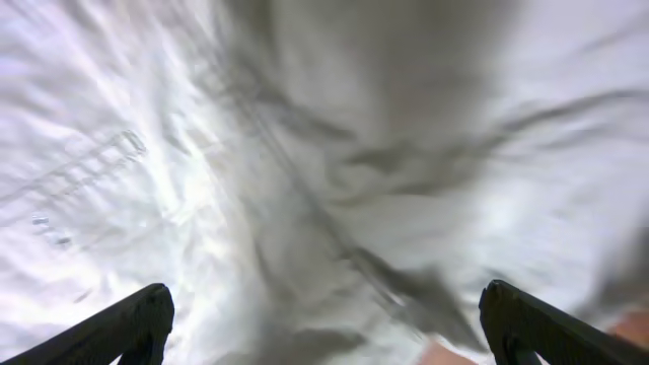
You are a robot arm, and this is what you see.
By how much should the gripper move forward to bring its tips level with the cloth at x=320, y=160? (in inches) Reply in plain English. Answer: Ignoring sideways offset, the cloth at x=320, y=160 is ahead of the fingertips along the gripper's axis by 5.0 in.
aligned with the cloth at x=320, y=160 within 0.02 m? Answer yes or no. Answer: Yes.
